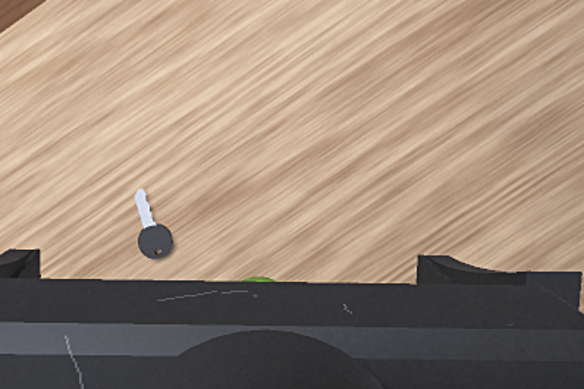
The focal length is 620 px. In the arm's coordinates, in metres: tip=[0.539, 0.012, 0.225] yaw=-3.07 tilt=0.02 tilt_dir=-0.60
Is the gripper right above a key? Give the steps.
Key: pixel (151, 231)
Spot straight below the gripper: (216, 161)
Gap right in the image ≈ -0.036 m
Gap up in the image ≈ -0.040 m
Image right, in the arm's axes = (cos(yaw), sin(yaw)) = (cos(-3.07), sin(-3.07)) = (-0.997, -0.072)
Image up, in the arm's axes = (-sin(yaw), cos(yaw)) = (0.072, -0.997)
Move = gap right × image right + gap up × image up = -0.036 × (-0.997, -0.072) + (-0.040) × (0.072, -0.997) = (0.033, 0.042) m
Target = tip + move = (0.539, 0.012) + (0.033, 0.042) = (0.572, 0.054) m
Length of the move = √(0.033² + 0.042²) = 0.053 m
Lined up (within 0.02 m)? 0.053 ≥ 0.02, so no
